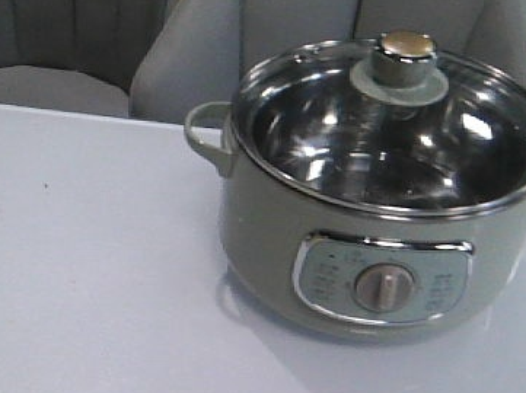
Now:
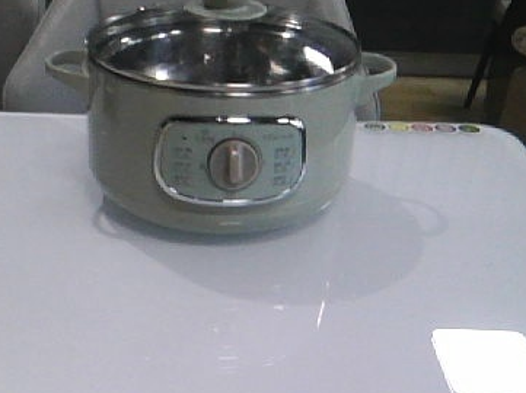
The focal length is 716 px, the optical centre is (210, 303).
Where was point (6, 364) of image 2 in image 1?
out of view
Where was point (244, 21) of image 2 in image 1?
[420, 106]
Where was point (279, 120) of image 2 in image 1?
[444, 245]
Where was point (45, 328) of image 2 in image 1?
out of view
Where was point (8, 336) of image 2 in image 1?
out of view
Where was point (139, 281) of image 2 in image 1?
[261, 392]
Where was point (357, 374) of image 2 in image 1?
out of view
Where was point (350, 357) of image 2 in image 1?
out of view
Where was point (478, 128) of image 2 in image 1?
out of view
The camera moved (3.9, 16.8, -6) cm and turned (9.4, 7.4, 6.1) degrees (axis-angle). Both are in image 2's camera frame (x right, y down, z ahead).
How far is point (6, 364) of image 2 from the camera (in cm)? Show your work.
In image 1: out of view, so can't triangulate
Estimated depth ~ 48.4 cm
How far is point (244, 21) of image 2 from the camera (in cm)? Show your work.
In image 1: (420, 106)
Lens distortion: small
Without the rotation = (420, 106) rotated by (-9.4, -7.4, -6.1) degrees = (303, 216)
Disparity in y = 216 - 21 = 195 px
Pixels from centre = 216 - 303 = -87 px
Depth = (focal length * move down - pixels from centre * move ahead) / disparity = (716 * 16.8 - (-87) * (-6)) / 195 = (12028.8 - 522) / 195 = 11506.8 / 195 = 59.0 cm
